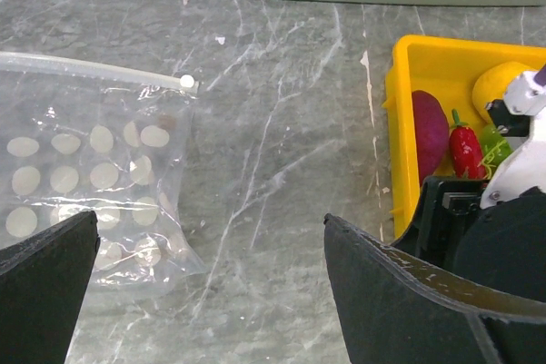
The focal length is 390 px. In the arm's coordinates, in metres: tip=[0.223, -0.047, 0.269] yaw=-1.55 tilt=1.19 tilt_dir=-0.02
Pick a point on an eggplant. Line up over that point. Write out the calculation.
Eggplant: pixel (430, 132)
Where the gripper would land: (194, 268)
Offset right in the image ~ 0.238 m
Offset up in the image ~ 0.137 m
Image right, in the arm's axes = (cos(yaw), sin(yaw)) = (cos(-1.55), sin(-1.55)) = (0.021, -1.000)
Image up, in the arm's axes = (-sin(yaw), cos(yaw)) = (1.000, 0.021)
Move = offset right * image right + offset up * image up = 0.238 * (0.021, -1.000) + 0.137 * (1.000, 0.021) = (0.142, -0.235) m
Target = tip + move = (0.223, -0.047) + (0.142, -0.235) = (0.365, -0.282) m
Distance to move = sqrt(0.142**2 + (-0.235)**2) = 0.275 m
Lined up to begin with (within 0.02 m)? 0.275 >= 0.02, so no
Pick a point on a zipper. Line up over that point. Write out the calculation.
Zipper: pixel (59, 64)
Where the gripper would land: (194, 268)
Offset right in the image ~ -0.161 m
Offset up in the image ~ 0.224 m
Image right, in the arm's axes = (cos(yaw), sin(yaw)) = (cos(-1.55), sin(-1.55)) = (0.021, -1.000)
Image up, in the arm's axes = (-sin(yaw), cos(yaw)) = (1.000, 0.021)
Move = offset right * image right + offset up * image up = -0.161 * (0.021, -1.000) + 0.224 * (1.000, 0.021) = (0.221, 0.166) m
Target = tip + move = (0.223, -0.047) + (0.221, 0.166) = (0.444, 0.119) m
Distance to move = sqrt(0.221**2 + 0.166**2) = 0.276 m
Lined up to begin with (within 0.02 m)? 0.276 >= 0.02, so no
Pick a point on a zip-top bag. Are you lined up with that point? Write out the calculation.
Zip-top bag: pixel (55, 182)
Where the gripper would land: (194, 268)
Offset right in the image ~ -0.150 m
Offset up in the image ~ 0.086 m
Image right, in the arm's axes = (cos(yaw), sin(yaw)) = (cos(-1.55), sin(-1.55)) = (0.021, -1.000)
Image up, in the arm's axes = (-sin(yaw), cos(yaw)) = (1.000, 0.021)
Move = offset right * image right + offset up * image up = -0.150 * (0.021, -1.000) + 0.086 * (1.000, 0.021) = (0.083, 0.152) m
Target = tip + move = (0.223, -0.047) + (0.083, 0.152) = (0.306, 0.105) m
Distance to move = sqrt(0.083**2 + 0.152**2) = 0.173 m
Lined up (within 0.02 m)? 0.173 >= 0.02, so no
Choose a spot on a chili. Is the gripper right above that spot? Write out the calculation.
Chili: pixel (464, 150)
Where the gripper would land: (194, 268)
Offset right in the image ~ 0.284 m
Offset up in the image ~ 0.124 m
Image right, in the arm's axes = (cos(yaw), sin(yaw)) = (cos(-1.55), sin(-1.55)) = (0.021, -1.000)
Image up, in the arm's axes = (-sin(yaw), cos(yaw)) = (1.000, 0.021)
Move = offset right * image right + offset up * image up = 0.284 * (0.021, -1.000) + 0.124 * (1.000, 0.021) = (0.130, -0.281) m
Target = tip + move = (0.223, -0.047) + (0.130, -0.281) = (0.353, -0.328) m
Distance to move = sqrt(0.130**2 + (-0.281)**2) = 0.310 m
Lined up (within 0.02 m)? 0.310 >= 0.02, so no
